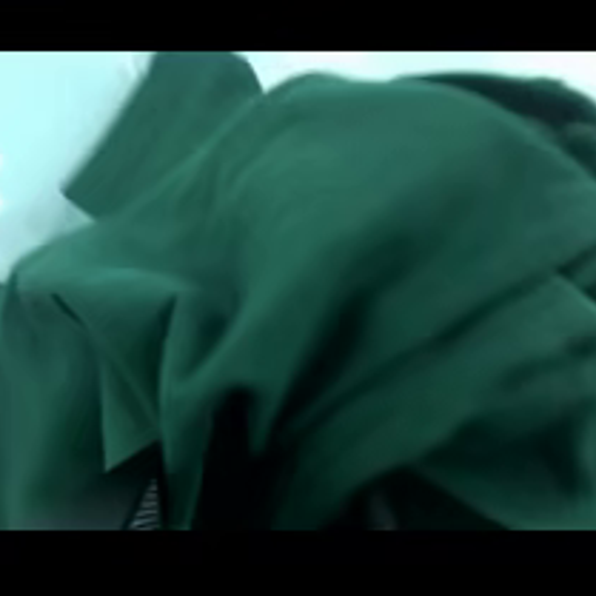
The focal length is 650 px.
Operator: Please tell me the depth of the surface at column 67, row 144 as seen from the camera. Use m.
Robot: 0.320 meters
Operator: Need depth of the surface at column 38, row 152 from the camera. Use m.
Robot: 0.321 meters
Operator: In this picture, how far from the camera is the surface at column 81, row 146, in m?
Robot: 0.318 meters
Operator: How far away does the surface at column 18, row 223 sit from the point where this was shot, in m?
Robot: 0.319 meters
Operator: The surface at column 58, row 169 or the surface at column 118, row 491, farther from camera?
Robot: the surface at column 58, row 169
